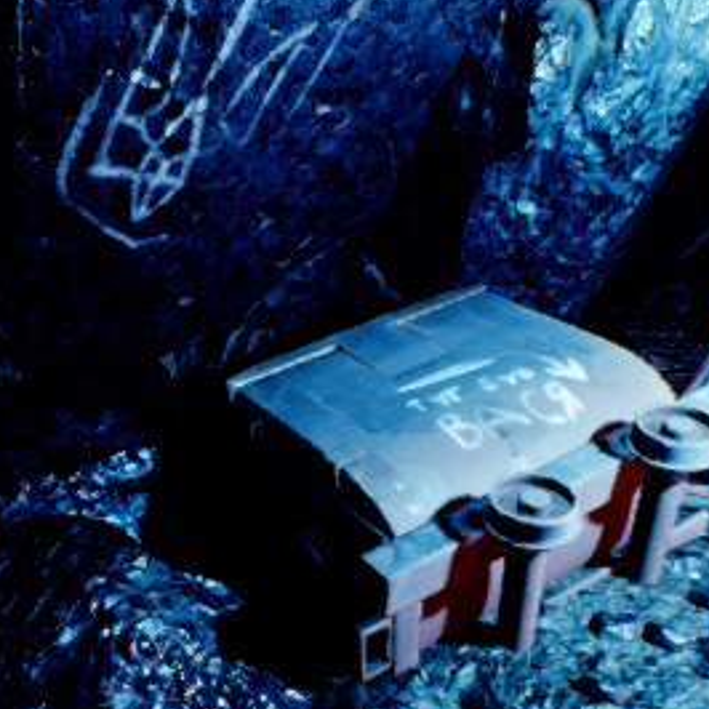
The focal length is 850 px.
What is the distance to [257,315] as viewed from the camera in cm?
427

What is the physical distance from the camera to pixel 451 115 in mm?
3774

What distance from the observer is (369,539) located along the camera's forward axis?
2.87m

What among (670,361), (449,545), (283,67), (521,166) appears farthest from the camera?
(670,361)

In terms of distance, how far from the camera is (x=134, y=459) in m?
3.41

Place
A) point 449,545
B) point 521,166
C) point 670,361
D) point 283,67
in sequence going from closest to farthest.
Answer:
point 449,545 → point 283,67 → point 521,166 → point 670,361

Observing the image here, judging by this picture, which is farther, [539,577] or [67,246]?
[67,246]

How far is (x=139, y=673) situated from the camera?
2530mm

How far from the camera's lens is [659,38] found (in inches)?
143

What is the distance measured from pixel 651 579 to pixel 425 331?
130cm

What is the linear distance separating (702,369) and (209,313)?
6.95 feet

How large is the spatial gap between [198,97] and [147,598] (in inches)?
68.3

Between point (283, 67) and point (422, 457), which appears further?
point (283, 67)

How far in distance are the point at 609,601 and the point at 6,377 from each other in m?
2.61

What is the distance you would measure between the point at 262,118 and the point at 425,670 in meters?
2.06

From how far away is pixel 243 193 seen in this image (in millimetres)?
3554

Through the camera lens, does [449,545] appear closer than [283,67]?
Yes

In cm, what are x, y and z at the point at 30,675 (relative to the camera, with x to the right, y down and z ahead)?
(-100, 100, 241)

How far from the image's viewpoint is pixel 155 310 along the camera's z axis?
3779 mm

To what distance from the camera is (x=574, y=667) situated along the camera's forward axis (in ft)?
9.51

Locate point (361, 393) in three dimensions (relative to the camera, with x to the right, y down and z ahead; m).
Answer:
(0.00, 0.17, 3.33)

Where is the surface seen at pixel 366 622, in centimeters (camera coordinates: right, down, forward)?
(3, 87, 270)

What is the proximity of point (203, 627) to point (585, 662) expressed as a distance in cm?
128
